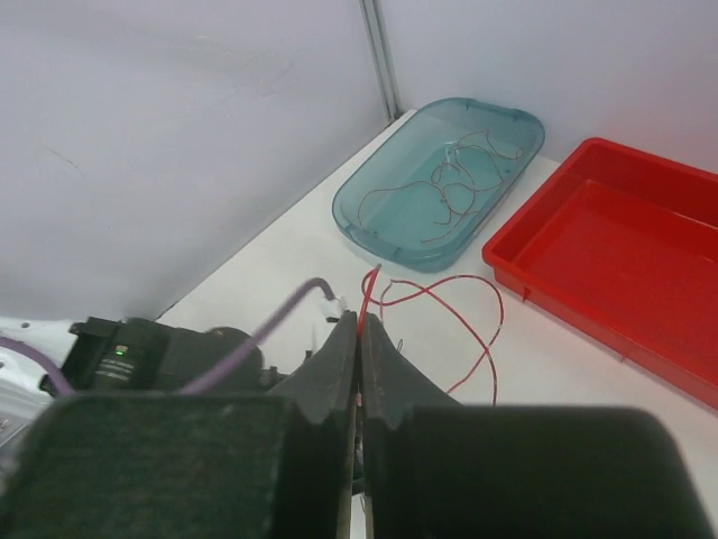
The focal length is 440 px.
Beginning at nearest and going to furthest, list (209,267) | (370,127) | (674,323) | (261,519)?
1. (261,519)
2. (674,323)
3. (209,267)
4. (370,127)

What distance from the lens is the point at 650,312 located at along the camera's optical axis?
1.925 ft

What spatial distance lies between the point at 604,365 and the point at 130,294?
0.809m

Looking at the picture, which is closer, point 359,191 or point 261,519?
point 261,519

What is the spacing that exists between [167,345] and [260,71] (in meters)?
0.610

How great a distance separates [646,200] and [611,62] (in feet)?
0.724

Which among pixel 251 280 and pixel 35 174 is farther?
pixel 251 280

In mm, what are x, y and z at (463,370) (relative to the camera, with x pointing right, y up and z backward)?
(139, -137, -609)

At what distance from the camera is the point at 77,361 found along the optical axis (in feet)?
1.050

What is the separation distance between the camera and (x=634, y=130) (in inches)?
25.58

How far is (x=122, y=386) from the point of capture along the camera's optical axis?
0.314m

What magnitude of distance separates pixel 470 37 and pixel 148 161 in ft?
1.925

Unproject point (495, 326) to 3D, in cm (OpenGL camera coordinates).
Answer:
(19.1, -7.9, -63.6)

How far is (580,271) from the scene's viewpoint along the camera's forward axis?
649 mm

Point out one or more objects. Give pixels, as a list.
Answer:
- red cable [454, 293]

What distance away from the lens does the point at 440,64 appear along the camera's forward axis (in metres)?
0.845

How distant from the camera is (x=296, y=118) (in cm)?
88.4

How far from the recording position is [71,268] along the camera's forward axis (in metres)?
0.725
